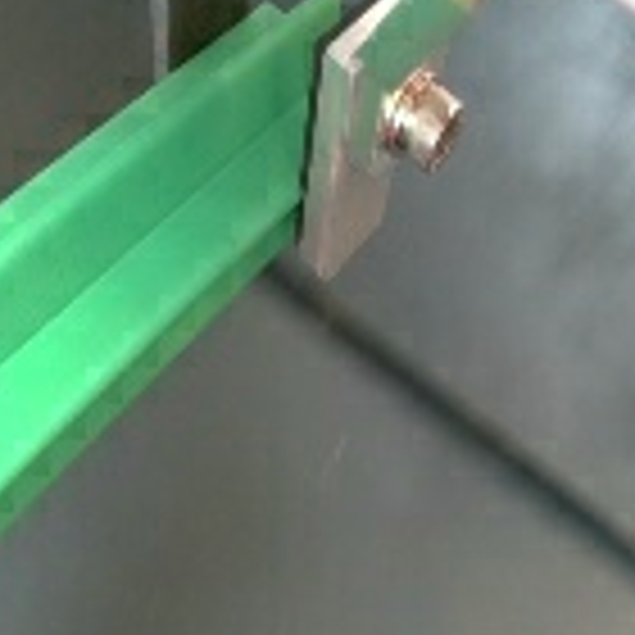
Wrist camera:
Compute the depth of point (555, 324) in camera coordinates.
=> 12.4 inches
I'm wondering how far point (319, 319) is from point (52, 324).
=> 9.2 inches
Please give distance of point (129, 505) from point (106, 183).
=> 7.5 inches
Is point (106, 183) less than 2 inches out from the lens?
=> No
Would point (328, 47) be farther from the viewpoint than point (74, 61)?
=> No
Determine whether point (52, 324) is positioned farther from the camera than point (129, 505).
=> No
